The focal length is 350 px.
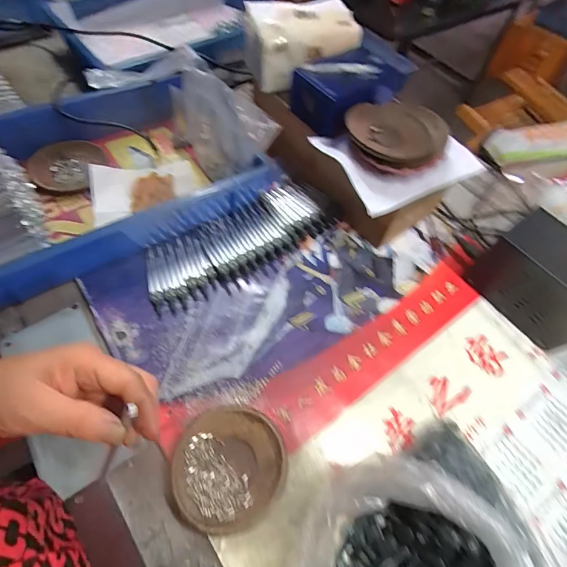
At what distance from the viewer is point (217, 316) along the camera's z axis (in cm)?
45.0

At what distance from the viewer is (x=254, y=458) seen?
1.195 feet

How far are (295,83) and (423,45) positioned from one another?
4.848ft

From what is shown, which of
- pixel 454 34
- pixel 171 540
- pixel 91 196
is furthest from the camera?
pixel 454 34

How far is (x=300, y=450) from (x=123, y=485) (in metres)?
0.18

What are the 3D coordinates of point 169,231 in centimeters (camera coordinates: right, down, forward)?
(-16.2, -7.4, 48.9)

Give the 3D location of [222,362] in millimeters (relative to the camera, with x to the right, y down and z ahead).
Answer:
(-75, 96, 419)

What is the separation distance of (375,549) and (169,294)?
355 mm

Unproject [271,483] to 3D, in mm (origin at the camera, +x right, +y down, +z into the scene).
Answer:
(-13, 203, 350)

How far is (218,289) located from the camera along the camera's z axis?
475 mm

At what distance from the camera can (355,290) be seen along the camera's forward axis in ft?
1.60

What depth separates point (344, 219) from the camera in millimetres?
544

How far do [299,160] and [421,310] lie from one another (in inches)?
12.52

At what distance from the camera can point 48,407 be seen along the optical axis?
0.22 metres

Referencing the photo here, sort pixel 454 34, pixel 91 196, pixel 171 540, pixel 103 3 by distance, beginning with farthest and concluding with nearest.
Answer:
1. pixel 454 34
2. pixel 103 3
3. pixel 91 196
4. pixel 171 540

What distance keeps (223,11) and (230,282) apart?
71.4 centimetres

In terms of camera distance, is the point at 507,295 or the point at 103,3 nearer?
the point at 507,295

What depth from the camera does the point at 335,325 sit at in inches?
18.08

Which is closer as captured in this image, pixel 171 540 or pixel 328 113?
pixel 171 540

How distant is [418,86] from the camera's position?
1.62 meters

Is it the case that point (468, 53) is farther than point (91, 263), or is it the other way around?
point (468, 53)

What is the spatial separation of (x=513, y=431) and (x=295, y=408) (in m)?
0.26

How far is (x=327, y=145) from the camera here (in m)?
0.48
